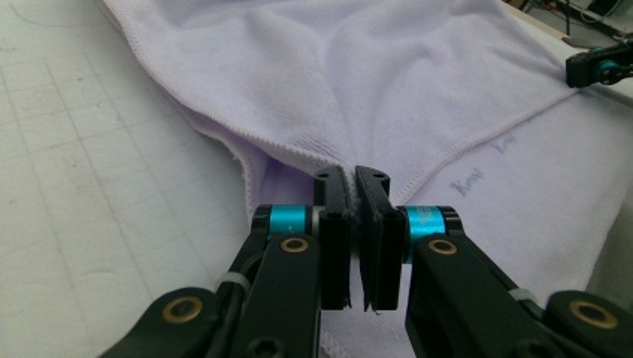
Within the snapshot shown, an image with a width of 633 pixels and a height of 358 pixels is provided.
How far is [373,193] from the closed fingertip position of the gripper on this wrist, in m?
0.024

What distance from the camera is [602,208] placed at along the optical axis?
0.199 metres

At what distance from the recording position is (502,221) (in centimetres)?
17.3

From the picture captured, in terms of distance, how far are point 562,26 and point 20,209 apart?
309.5cm

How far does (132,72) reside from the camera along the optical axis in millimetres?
191

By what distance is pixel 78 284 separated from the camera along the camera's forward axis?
113mm

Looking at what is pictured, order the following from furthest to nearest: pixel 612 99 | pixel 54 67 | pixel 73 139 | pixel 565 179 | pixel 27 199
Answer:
1. pixel 612 99
2. pixel 565 179
3. pixel 54 67
4. pixel 73 139
5. pixel 27 199

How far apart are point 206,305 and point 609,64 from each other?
0.348 m

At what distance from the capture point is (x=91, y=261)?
0.118 m

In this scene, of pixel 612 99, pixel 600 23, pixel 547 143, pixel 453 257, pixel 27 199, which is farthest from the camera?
pixel 600 23

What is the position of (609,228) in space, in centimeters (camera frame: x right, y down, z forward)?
(17.4, 3.0, 19.2)

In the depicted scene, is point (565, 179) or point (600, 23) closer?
point (565, 179)

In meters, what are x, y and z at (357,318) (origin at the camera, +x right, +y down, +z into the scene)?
(0.014, 0.046, 0.108)

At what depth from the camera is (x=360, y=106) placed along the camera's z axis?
19.7 cm

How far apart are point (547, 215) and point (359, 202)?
0.480 ft

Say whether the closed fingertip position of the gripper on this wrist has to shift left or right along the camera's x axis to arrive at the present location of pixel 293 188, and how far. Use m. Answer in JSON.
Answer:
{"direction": "left", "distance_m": 0.020}

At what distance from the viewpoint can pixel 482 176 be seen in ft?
0.630

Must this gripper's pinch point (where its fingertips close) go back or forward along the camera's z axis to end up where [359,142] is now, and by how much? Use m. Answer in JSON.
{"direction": "forward", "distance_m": 0.065}

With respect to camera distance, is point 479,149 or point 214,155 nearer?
point 214,155

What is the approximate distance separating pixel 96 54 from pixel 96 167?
93mm

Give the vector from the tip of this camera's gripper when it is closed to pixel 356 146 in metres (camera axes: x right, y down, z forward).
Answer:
(0.012, -0.025, 0.063)

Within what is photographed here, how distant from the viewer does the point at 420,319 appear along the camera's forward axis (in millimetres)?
72

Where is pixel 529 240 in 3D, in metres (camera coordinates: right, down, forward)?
(0.111, 0.032, 0.169)

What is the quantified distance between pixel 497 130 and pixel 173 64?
209mm

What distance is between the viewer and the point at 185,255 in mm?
127

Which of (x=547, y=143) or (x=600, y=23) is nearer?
(x=547, y=143)

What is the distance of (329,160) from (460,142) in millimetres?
119
